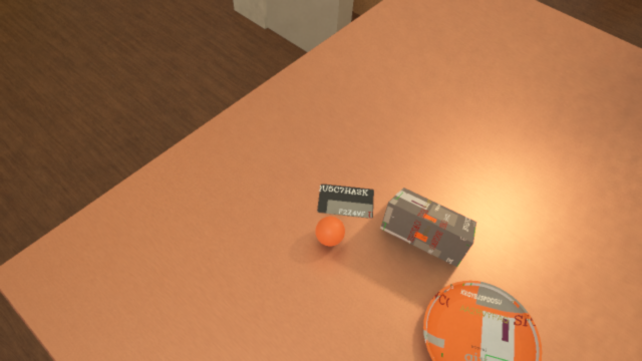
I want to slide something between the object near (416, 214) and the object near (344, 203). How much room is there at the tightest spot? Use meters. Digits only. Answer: 0.018
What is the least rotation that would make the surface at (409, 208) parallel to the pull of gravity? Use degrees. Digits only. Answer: 52
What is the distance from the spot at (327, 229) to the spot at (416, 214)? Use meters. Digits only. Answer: 0.124
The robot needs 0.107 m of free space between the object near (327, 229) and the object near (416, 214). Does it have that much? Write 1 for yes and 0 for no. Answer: 0
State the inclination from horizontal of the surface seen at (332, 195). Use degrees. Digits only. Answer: 0
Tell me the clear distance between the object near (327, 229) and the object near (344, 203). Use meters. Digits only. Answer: 0.025
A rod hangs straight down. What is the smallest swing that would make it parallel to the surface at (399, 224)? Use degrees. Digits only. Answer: 0
